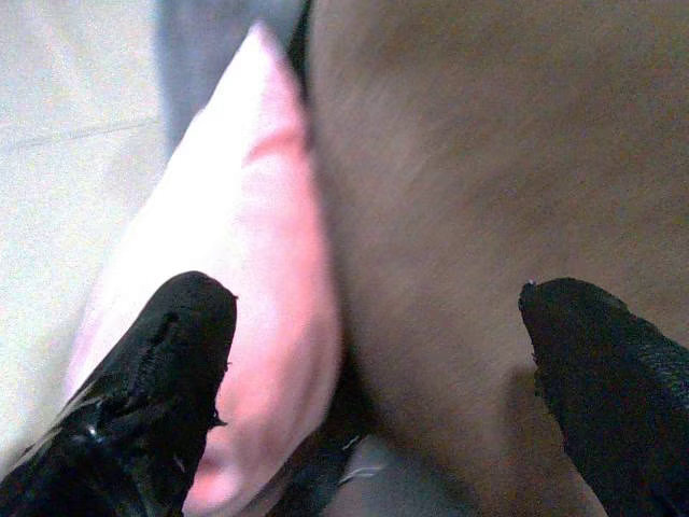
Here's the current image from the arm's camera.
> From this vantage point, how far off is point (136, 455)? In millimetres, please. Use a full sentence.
Relative to the camera, point (136, 455) sits at a depth of 62 millimetres.
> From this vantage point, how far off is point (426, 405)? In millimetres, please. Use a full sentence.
Relative to the camera, point (426, 405) sits at a depth of 159 millimetres.
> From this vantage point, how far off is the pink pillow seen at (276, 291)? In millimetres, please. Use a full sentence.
Relative to the camera, the pink pillow seen at (276, 291) sits at a depth of 185 millimetres.
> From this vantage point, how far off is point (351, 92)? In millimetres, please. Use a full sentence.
Relative to the camera, point (351, 92) sits at a depth of 204 millimetres.
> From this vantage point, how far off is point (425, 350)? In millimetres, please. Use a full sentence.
Relative to the camera, point (425, 350) sits at a depth of 155 millimetres.
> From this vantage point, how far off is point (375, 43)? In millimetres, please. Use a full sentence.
Relative to the camera, point (375, 43) sits at a depth of 205 millimetres.
